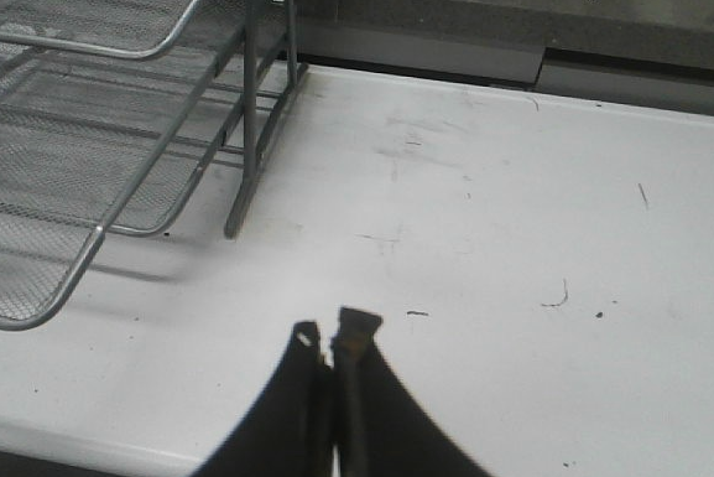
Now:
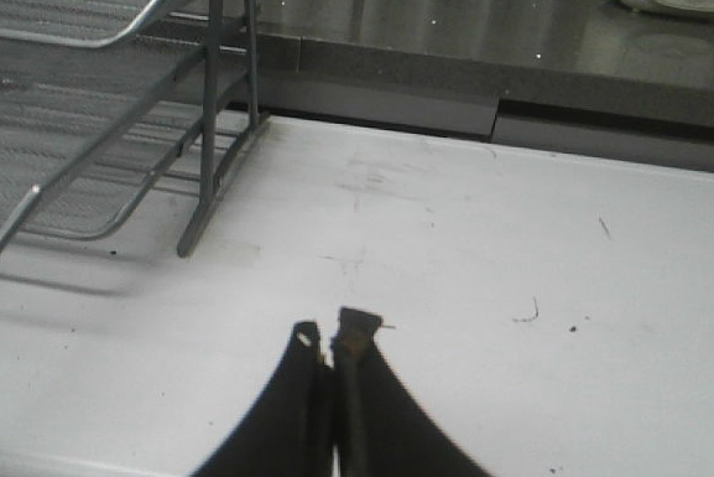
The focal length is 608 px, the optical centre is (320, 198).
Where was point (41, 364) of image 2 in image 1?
[111, 355]
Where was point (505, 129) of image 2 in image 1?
[550, 77]
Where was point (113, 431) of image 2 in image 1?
[177, 422]
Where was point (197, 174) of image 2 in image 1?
[240, 147]
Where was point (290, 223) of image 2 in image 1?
[329, 196]
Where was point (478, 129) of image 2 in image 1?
[522, 76]
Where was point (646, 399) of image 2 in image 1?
[662, 391]
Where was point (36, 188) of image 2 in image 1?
[99, 228]
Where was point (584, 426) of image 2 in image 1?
[600, 420]
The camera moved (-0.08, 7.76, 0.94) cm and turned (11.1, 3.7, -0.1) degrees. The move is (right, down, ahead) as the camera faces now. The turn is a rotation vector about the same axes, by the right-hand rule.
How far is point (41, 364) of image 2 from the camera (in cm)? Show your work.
In image 1: (111, 355)
Lens distortion: small
Corrected for the turn = (111, 355) rotated by (-11.1, -3.7, 0.1) degrees = (48, 495)
Disparity in y = 495 - 364 = 131 px
Pixels from centre = 495 - 198 = 297 px
Depth = (focal length × move down - pixels from centre × move ahead) / disparity = (608 × 7.76 - 297 × 0.94) / 131 = (4718.08 - 279.18) / 131 = 4438.9 / 131 = 33.9 cm
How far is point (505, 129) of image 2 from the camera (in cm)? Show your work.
In image 1: (550, 77)
Lens distortion: small
Corrected for the turn = (550, 77) rotated by (-11.1, -3.7, 0.1) degrees = (502, 198)
Disparity in y = 198 - 129 = 69 px
Pixels from centre = 198 - 198 = 0 px
Depth = (focal length × move down - pixels from centre × move ahead) / disparity = (608 × 7.76 - 0 × 0.94) / 69 = (4718.08 - 0) / 69 = 4718.08 / 69 = 68.4 cm
